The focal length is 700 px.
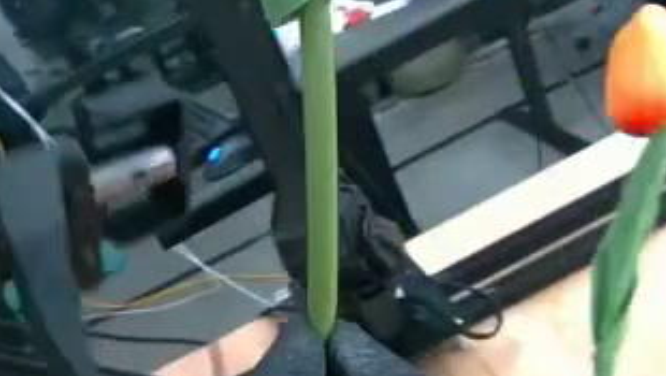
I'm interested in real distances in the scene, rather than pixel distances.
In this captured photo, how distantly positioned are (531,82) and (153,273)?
1.739m

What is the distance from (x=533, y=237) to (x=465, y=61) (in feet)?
10.113

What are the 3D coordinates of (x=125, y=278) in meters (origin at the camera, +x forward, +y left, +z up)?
(3.088, 0.951, -0.413)

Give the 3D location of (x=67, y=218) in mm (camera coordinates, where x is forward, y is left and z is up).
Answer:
(206, 81, -9)

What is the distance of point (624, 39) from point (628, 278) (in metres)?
0.086

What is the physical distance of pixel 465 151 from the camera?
9.493ft

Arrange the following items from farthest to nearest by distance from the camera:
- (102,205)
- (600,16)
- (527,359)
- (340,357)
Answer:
(600,16) → (527,359) → (102,205) → (340,357)

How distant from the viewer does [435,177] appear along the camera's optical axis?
281.4cm

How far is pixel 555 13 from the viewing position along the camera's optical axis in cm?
371.1

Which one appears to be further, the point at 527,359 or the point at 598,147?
the point at 598,147

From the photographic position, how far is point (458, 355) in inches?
23.46

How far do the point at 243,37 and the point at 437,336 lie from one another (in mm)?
300

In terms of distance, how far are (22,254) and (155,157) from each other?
71 mm

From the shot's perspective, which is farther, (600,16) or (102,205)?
(600,16)

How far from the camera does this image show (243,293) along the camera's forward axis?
2581mm

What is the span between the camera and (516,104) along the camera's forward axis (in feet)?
10.134

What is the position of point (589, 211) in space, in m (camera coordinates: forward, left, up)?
(0.679, -0.239, -0.024)

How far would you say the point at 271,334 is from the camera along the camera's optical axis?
731 millimetres

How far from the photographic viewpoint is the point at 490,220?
76.1cm

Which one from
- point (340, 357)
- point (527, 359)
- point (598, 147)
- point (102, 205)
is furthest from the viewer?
point (598, 147)

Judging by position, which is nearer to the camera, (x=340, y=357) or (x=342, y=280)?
(x=340, y=357)

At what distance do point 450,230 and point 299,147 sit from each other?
298 mm

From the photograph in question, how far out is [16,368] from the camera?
1.707ft
